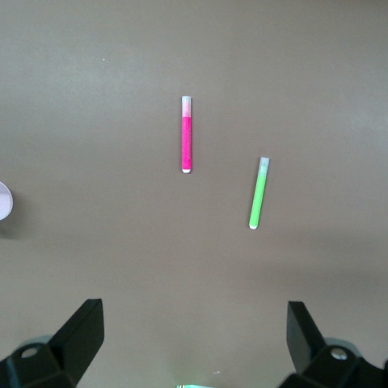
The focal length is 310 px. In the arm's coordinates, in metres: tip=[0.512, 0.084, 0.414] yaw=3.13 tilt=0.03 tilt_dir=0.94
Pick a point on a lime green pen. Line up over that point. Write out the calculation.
Lime green pen: at (258, 193)
Going straight down, the gripper lands at: (215, 195)
Gap right in the image ≈ 0.077 m
Gap up in the image ≈ 0.004 m
Image right, in the arm's axes = (cos(yaw), sin(yaw)) = (cos(3.13), sin(3.13)) = (-1.000, 0.012)
Image up, in the arm's axes = (-sin(yaw), cos(yaw)) = (-0.012, -1.000)
Move = gap right × image right + gap up × image up = 0.077 × (-1.000, 0.012) + 0.004 × (-0.012, -1.000) = (-0.077, -0.003) m
Goal = tip + move = (0.512, 0.084) + (-0.077, -0.003) = (0.435, 0.081) m
Length of the move = √((-0.077)² + (-0.003)²) = 0.077 m
Lined up before moving (within 0.02 m)? 0.077 ≥ 0.02, so no
